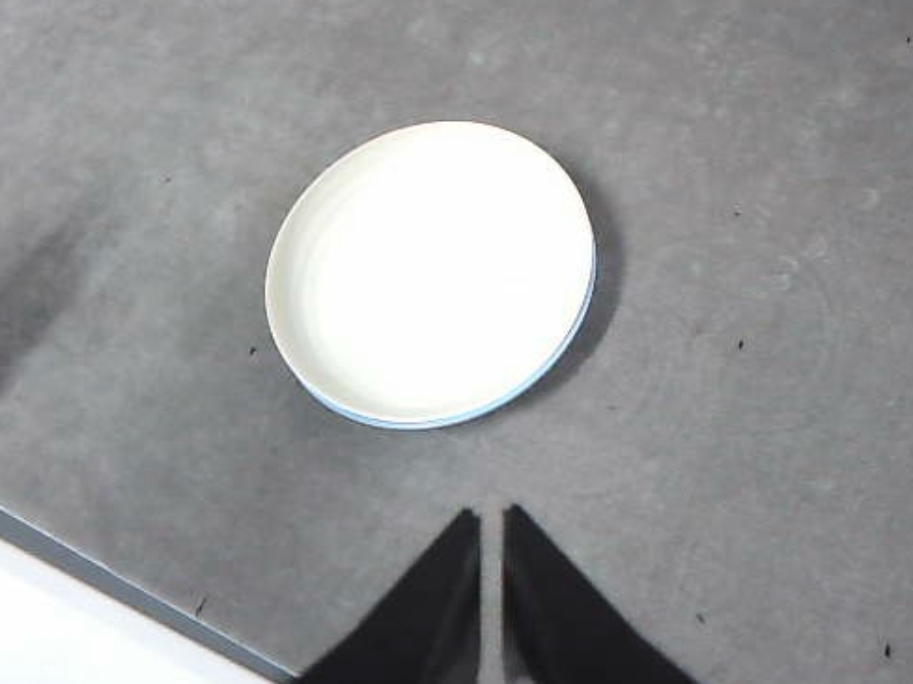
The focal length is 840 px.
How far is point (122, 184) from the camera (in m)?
0.637
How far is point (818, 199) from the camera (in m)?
0.492
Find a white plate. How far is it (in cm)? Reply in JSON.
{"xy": [432, 262], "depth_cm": 52.5}
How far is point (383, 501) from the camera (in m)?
0.469
